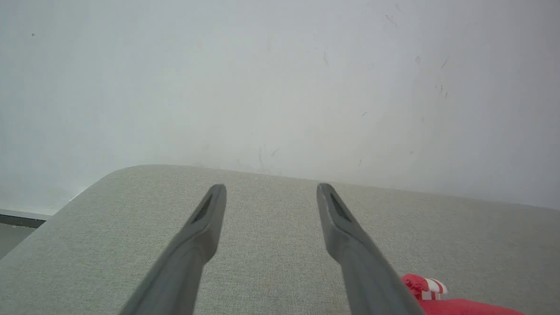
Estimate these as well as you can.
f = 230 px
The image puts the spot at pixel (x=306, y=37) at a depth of 0.485 metres.
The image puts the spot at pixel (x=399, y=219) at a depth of 0.365 metres.
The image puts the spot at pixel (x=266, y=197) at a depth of 0.388 metres.
